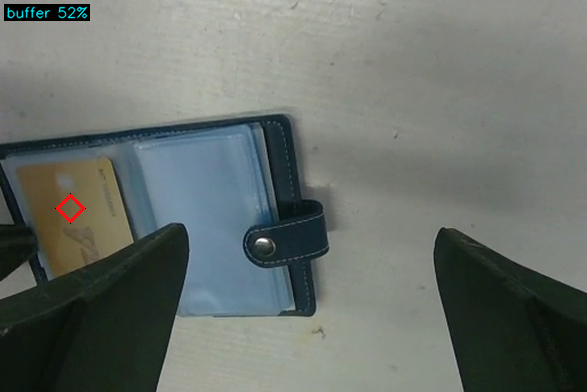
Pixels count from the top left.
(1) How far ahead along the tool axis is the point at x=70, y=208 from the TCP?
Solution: 51 millimetres
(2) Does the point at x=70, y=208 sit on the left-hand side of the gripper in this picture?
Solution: yes
